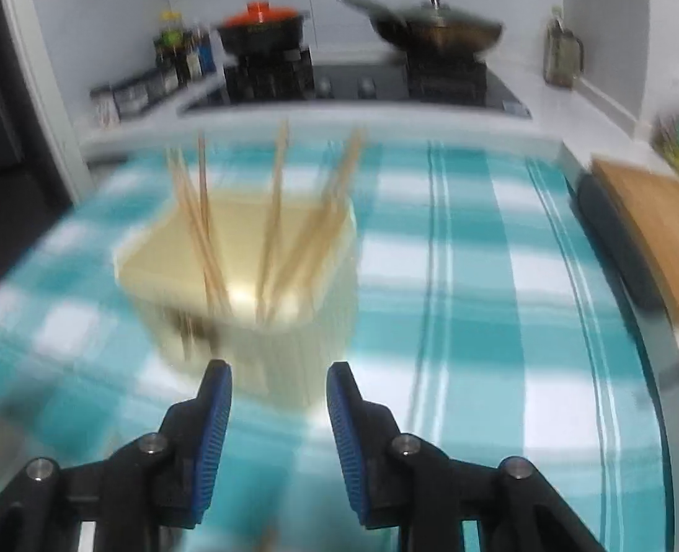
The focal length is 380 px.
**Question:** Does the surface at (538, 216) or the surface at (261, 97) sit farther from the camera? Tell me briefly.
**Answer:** the surface at (261, 97)

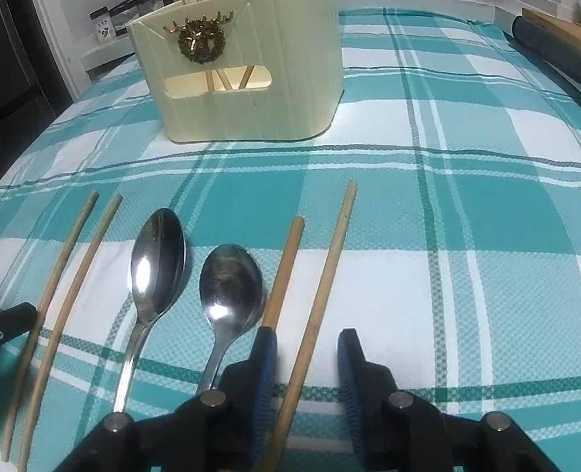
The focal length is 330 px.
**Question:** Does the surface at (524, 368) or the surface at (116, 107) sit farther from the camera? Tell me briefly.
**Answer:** the surface at (116, 107)

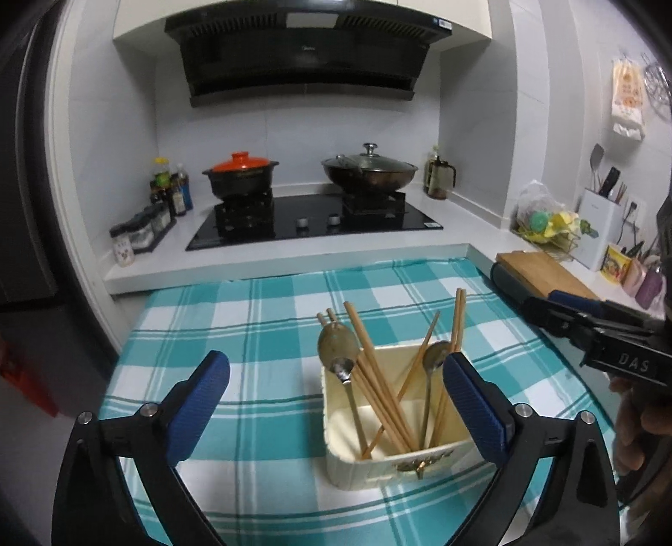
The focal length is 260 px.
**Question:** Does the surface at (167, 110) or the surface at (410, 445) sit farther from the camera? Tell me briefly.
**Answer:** the surface at (167, 110)

